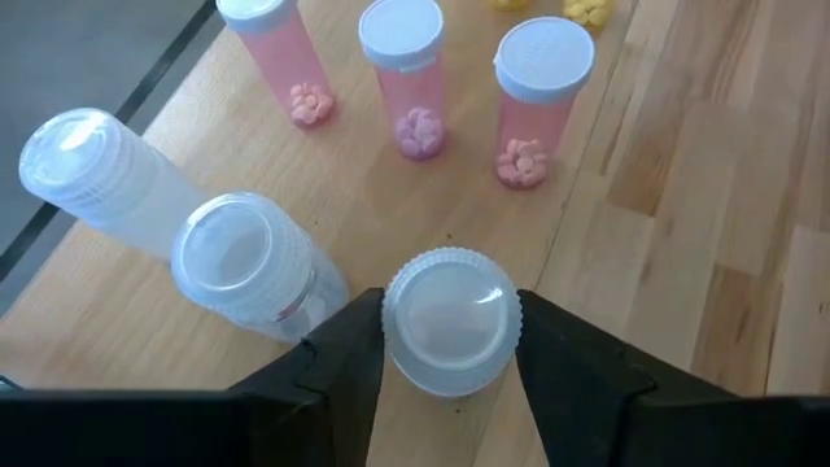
Q1. Check whether the ribbed white cap located at (542, 62) lies right of the TCP. Answer in JSON.
A1. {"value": true}

Q2. How far is the white bottle located at (94, 169) from where the fingertips are? In millimeters, please. Answer in JSON.
A2. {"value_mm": 113}

Q3. Looking through the gripper camera, what's the vertical distance between the gripper's aim line and the ribbed white cap located at (542, 62)? In millimeters, please. Answer in JSON. Use signs: + is up.
A3. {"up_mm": 61}

Q4. What's the approach-axis offset to the ribbed white cap located at (542, 62) from the fingertips? In millimeters, please. Answer in JSON.
A4. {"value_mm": 30}

